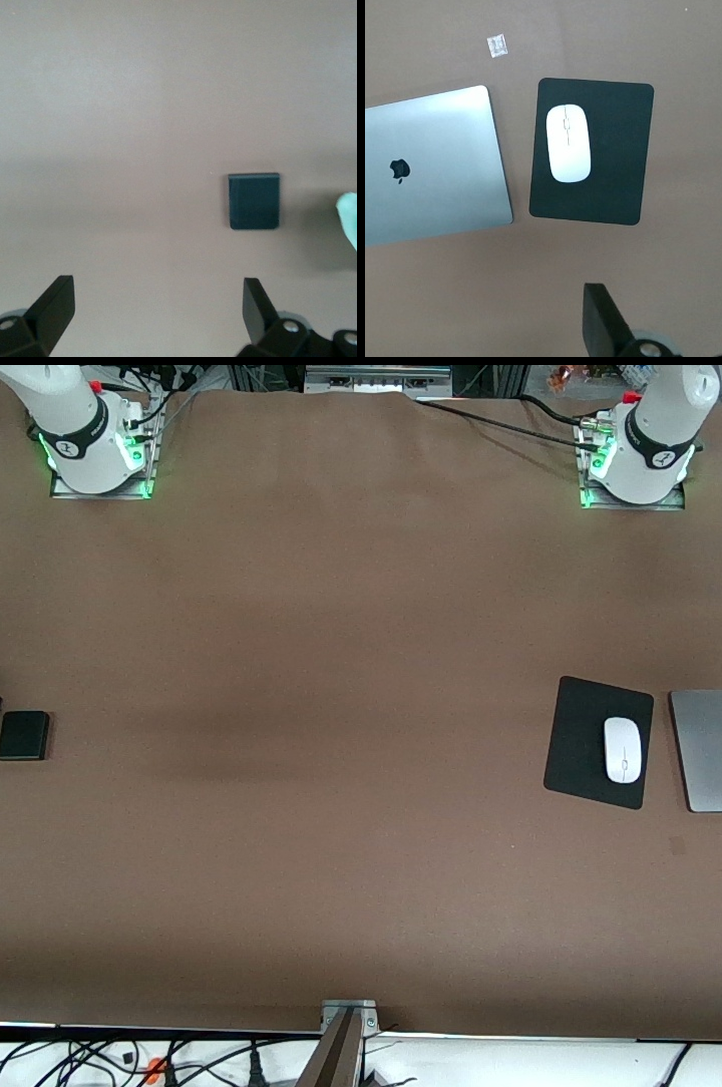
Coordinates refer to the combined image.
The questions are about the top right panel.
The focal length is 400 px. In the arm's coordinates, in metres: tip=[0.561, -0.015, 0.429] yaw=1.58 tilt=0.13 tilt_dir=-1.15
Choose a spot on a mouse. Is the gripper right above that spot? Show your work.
Mouse: pixel (568, 143)
Going straight down, the gripper lands at: (520, 141)
Gap right in the image ≈ 0.068 m
Gap up in the image ≈ -0.001 m
Image right, in the arm's axes = (cos(yaw), sin(yaw)) = (cos(1.58), sin(1.58)) = (-0.009, 1.000)
Image up, in the arm's axes = (-sin(yaw), cos(yaw)) = (-1.000, -0.009)
Move = gap right × image right + gap up × image up = 0.068 × (-0.009, 1.000) + (-0.001) × (-1.000, -0.009) = (0.000, 0.068) m
Goal = tip + move = (0.561, -0.015) + (0.000, 0.068) = (0.561, 0.053) m
Distance to move = √(0.000² + 0.068²) = 0.068 m
Lined up (within 0.02 m)? 0.068 ≥ 0.02, so no
